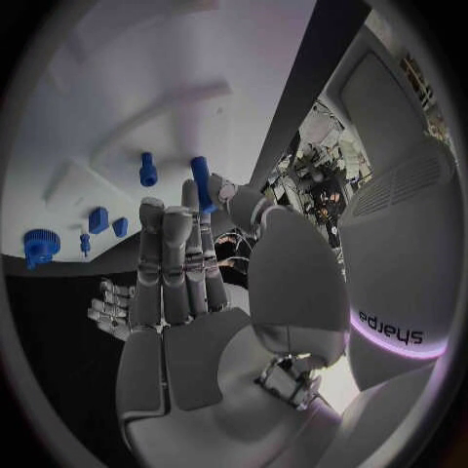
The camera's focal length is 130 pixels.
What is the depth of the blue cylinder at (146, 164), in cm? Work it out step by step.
Real span ≈ 2.3 cm
Endpoints: (144, 152), (150, 186)
Apparent span = √((150 - 144)² + (186 - 152)²) = 35 px
Depth = focal length · real span / apparent span = 130 · 2.3 / 35 = 8.5 cm
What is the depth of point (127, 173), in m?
0.087
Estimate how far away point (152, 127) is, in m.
0.068
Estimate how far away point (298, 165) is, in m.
2.246
